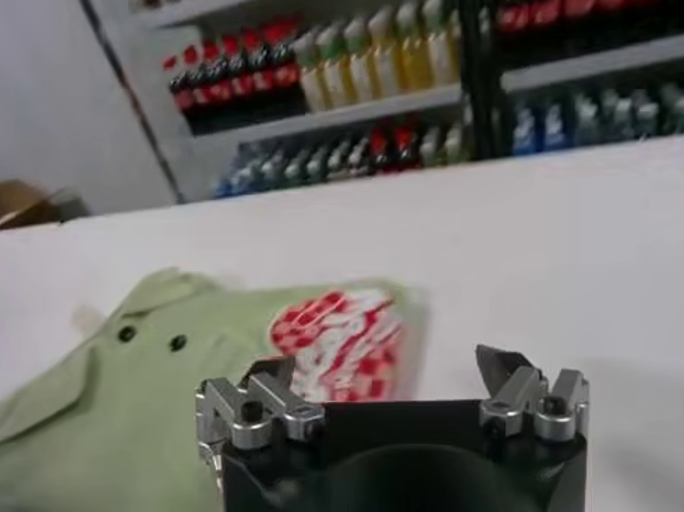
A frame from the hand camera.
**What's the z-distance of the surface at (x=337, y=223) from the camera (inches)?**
About 20.5 in from the camera.

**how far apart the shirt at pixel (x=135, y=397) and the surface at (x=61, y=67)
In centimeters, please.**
About 239.0 cm, straight-line.

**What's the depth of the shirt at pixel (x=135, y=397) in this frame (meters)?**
Somewhere near 0.364 m.

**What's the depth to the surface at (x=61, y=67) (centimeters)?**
It's about 223.0 cm away.

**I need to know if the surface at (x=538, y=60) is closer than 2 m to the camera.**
yep

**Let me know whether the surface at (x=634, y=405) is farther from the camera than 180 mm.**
yep

